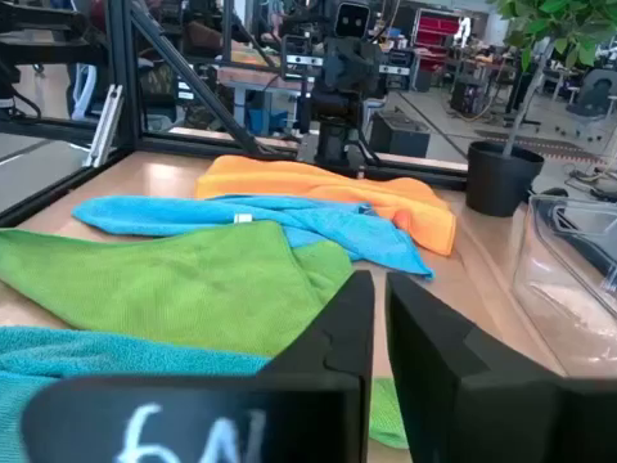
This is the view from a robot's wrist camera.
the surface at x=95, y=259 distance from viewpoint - 43.9 cm
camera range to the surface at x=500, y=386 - 5.1 cm
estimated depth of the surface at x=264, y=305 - 40.0 cm
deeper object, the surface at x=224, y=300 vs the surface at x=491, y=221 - the surface at x=491, y=221
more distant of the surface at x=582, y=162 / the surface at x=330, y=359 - the surface at x=582, y=162
